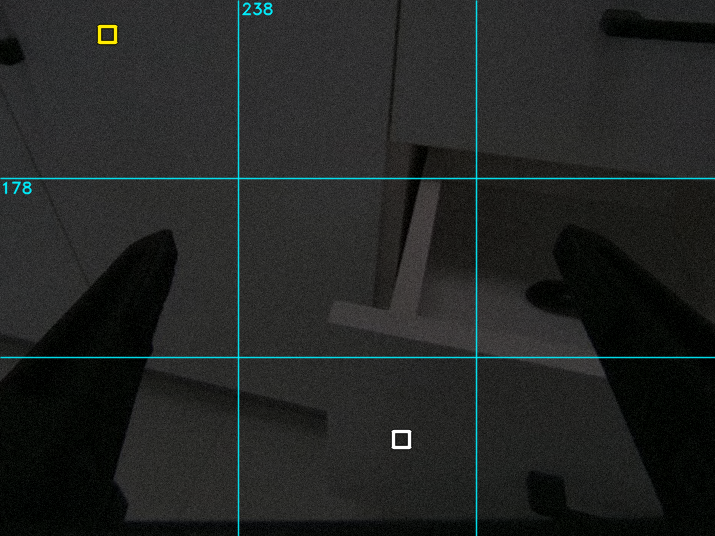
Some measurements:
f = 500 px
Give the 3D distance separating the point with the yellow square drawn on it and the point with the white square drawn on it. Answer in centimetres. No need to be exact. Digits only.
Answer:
41
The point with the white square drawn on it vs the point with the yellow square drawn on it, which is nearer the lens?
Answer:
point with the white square drawn on it
